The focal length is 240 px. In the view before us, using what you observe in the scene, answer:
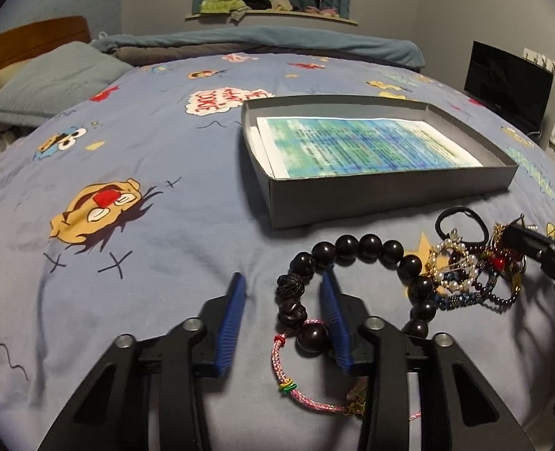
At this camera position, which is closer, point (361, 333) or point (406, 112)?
point (361, 333)

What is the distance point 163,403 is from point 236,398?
0.05m

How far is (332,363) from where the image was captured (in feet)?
0.32

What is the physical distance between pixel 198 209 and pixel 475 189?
245 millimetres

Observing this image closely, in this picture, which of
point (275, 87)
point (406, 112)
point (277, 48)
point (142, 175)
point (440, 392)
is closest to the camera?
point (440, 392)

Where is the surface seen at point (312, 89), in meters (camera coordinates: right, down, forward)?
(0.070, -0.275, 0.422)

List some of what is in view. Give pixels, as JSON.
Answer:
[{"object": "black bead bracelet", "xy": [362, 244]}]

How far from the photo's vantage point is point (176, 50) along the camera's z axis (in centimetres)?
81.3

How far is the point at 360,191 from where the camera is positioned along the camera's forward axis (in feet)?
0.46

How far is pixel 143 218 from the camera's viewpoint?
5.92 inches

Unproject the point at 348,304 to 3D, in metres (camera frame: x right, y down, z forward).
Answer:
(0.029, 0.033, 0.091)

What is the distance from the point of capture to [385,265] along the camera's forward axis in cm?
13.3

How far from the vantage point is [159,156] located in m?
0.22

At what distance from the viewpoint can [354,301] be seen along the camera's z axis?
0.09 meters

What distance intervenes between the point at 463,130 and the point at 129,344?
40.4 cm

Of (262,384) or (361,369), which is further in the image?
(262,384)

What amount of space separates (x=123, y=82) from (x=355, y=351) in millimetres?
843

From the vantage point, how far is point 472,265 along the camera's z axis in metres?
0.12
